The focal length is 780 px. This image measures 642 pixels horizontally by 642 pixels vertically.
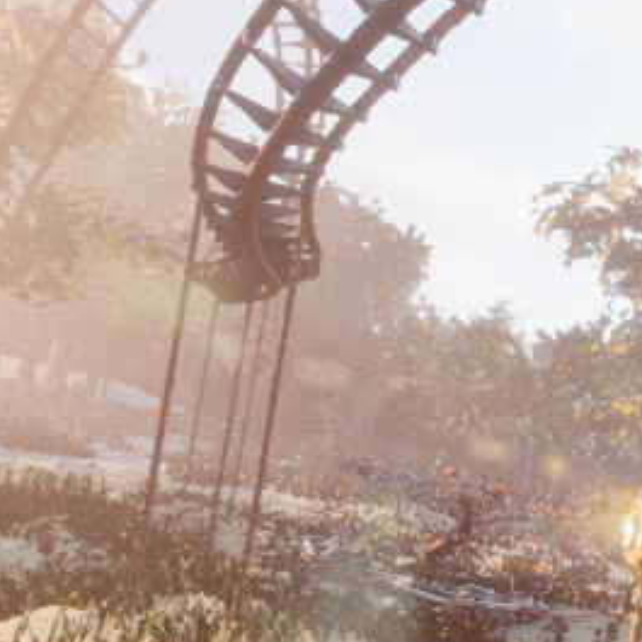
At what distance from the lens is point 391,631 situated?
1999 centimetres

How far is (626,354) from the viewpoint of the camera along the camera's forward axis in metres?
53.9

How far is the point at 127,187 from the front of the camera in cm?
8458

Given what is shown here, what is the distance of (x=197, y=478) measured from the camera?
140 ft

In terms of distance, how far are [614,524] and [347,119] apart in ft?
165

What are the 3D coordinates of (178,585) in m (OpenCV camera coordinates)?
(-3.93, 7.57, 21.80)

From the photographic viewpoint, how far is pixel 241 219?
1523cm

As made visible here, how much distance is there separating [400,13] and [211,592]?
54.9 ft

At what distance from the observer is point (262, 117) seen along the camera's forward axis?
44.0 feet

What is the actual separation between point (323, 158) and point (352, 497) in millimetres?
33515

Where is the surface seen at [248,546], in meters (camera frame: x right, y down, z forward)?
(-1.41, 4.67, 15.67)

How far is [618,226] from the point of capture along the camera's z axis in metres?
51.3

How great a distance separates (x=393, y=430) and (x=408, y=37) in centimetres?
5939

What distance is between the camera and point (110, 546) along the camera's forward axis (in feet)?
82.0

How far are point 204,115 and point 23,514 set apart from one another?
14799 mm

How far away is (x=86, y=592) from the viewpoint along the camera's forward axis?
20466 mm

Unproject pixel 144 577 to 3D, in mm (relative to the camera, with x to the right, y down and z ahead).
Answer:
(-5228, 7899, 23514)
